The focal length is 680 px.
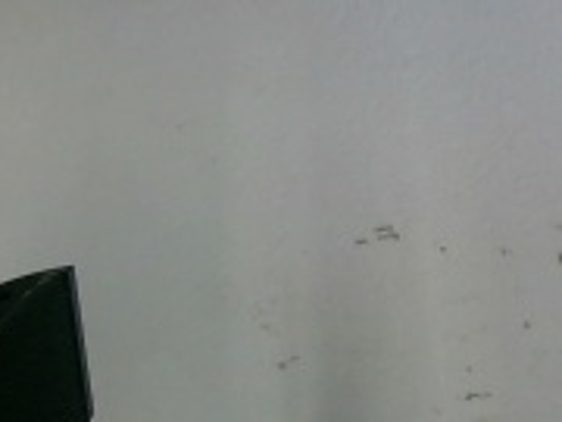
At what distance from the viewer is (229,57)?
28.3 centimetres

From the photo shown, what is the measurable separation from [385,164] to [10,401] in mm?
197

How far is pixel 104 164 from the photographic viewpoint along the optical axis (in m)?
0.266

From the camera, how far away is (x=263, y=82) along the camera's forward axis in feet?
0.909

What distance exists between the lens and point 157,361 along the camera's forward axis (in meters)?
0.233

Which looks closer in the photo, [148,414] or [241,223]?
[148,414]

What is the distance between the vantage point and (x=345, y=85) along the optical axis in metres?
0.274

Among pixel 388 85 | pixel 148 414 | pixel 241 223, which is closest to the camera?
pixel 148 414

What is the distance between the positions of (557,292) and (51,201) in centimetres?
18.8

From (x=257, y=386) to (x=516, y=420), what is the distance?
0.087 metres

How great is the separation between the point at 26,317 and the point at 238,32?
0.222 meters

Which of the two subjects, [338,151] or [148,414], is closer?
[148,414]

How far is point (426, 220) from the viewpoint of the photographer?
24.8 centimetres

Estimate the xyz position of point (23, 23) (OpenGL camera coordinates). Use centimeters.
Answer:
(-10.8, 7.8, -29.7)

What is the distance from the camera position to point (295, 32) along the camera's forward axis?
0.939ft

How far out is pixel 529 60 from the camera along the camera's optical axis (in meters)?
0.274

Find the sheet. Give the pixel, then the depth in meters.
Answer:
(288, 110), 0.271 meters

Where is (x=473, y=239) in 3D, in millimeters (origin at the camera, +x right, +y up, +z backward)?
(70, -10, -244)
